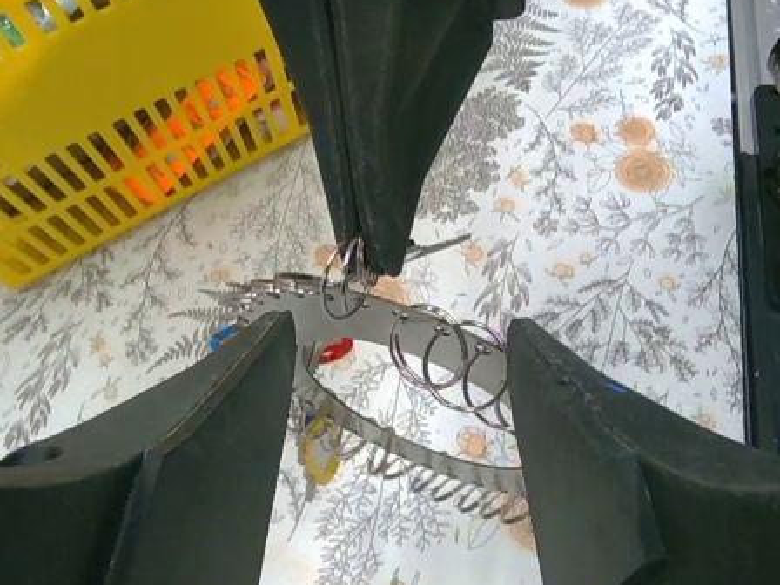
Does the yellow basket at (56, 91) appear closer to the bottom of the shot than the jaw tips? No
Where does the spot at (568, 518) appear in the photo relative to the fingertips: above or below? Below
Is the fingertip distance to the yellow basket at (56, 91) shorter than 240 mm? No
